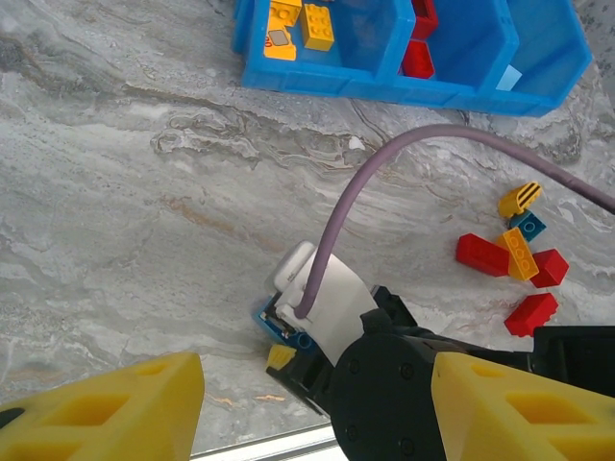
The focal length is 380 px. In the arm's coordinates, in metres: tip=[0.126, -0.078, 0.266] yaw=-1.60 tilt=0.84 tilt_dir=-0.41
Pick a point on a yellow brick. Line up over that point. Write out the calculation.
Yellow brick: pixel (317, 28)
Spot straight below the gripper: (202, 358)
Offset right in the image ≈ 0.094 m
Offset up in the image ≈ 0.367 m
Image right, in the arm's axes = (cos(yaw), sin(yaw)) = (cos(-1.60), sin(-1.60)) = (-0.029, -1.000)
Image up, in the arm's axes = (-sin(yaw), cos(yaw)) = (1.000, -0.029)
Move = offset right × image right + offset up × image up = 0.094 × (-0.029, -1.000) + 0.367 × (1.000, -0.029) = (0.364, -0.105) m
Target = tip + move = (0.126, -0.078) + (0.364, -0.105) = (0.490, -0.183) m
Distance to move = √(0.364² + (-0.105)²) = 0.379 m
Lined up before the move (within 0.02 m)? 0.379 ≥ 0.02, so no
